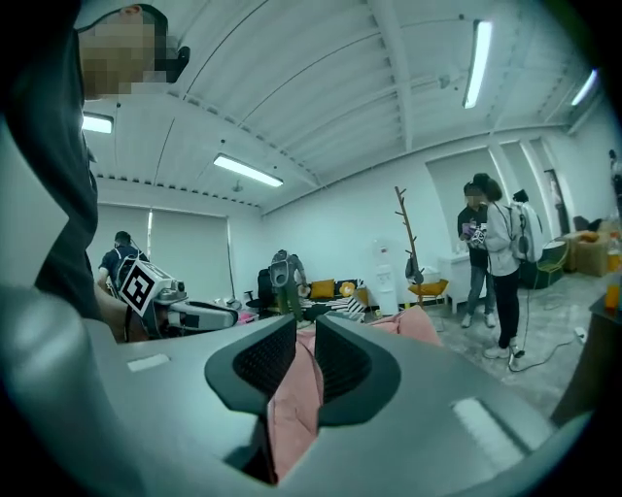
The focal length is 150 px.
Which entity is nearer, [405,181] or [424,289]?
[424,289]

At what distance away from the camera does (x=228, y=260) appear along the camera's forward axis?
3221 mm

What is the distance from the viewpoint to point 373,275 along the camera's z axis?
2.527m

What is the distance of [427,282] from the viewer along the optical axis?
1.518 metres

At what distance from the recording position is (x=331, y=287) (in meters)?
2.743

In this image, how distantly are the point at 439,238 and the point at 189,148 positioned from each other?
402.2cm

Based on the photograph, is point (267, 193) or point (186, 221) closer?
point (186, 221)

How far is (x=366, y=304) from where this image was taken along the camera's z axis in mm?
2480

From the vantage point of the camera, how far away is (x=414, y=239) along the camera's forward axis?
1236 mm

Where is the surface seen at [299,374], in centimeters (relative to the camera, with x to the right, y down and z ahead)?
(-3.4, 47.5, 43.3)

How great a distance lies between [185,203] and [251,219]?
5.520ft

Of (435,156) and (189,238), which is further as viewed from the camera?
(189,238)

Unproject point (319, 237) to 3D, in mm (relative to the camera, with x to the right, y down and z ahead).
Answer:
(216, -152, 3151)

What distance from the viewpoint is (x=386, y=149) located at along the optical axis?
2.249m

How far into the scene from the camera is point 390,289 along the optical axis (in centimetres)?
214.9

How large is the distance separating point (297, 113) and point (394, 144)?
182.3 centimetres

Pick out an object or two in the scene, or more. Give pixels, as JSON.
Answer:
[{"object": "sofa", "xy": [291, 409]}]

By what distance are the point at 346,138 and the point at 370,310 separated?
9.771 ft
